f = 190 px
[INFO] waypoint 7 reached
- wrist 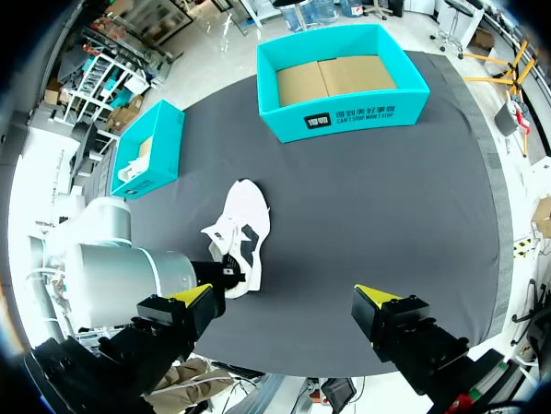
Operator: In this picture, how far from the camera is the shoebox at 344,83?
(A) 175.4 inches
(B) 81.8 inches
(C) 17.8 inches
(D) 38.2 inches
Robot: C
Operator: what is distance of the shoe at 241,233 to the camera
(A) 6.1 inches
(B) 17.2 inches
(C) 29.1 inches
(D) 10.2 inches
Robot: B
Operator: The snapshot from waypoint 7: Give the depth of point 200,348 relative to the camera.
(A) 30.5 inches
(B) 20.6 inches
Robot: B
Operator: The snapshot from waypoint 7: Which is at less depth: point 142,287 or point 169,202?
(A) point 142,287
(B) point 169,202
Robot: A
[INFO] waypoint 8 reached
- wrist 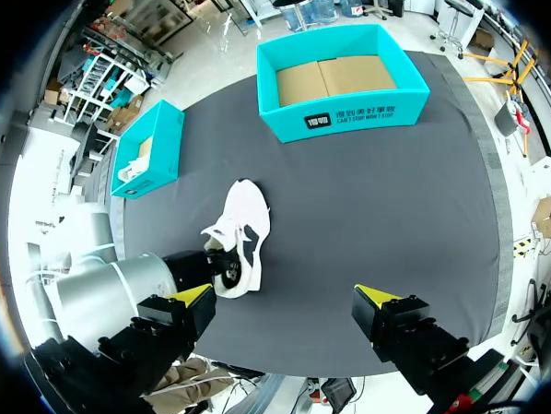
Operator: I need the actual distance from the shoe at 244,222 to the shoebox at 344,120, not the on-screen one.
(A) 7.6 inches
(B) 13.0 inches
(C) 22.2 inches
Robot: B
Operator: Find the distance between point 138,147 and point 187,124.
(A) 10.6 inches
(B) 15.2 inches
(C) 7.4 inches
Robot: B
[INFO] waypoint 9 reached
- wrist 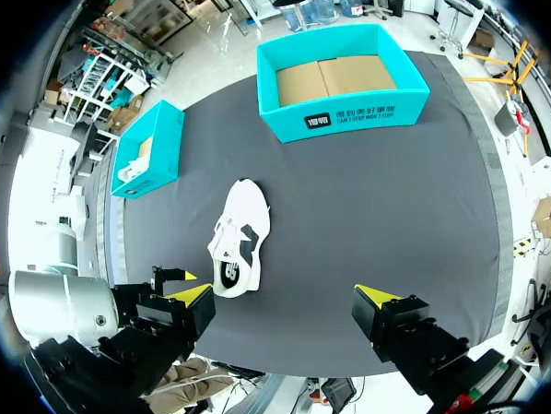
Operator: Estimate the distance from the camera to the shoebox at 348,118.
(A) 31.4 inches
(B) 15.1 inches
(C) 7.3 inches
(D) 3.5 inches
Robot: B
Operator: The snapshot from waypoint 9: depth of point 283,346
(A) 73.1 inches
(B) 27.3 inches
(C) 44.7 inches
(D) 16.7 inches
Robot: D
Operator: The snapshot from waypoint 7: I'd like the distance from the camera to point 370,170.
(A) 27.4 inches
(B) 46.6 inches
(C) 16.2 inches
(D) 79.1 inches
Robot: C
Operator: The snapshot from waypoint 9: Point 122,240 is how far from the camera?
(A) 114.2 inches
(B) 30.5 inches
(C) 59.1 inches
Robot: B
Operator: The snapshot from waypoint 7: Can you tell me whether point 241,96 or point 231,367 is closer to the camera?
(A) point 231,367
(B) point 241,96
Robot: B
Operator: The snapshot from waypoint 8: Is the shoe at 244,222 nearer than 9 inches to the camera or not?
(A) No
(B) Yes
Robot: A
